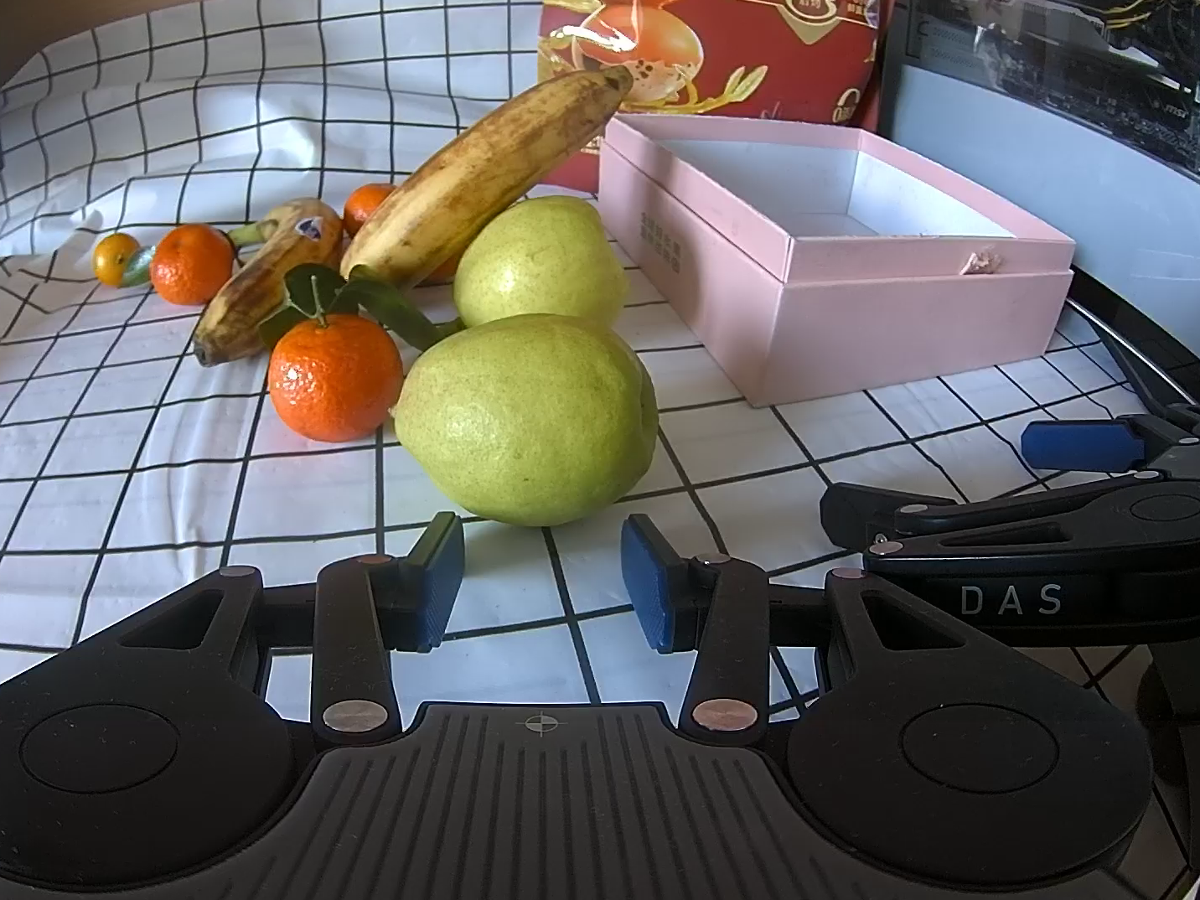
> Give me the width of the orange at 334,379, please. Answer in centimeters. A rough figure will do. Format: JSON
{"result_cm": 5}
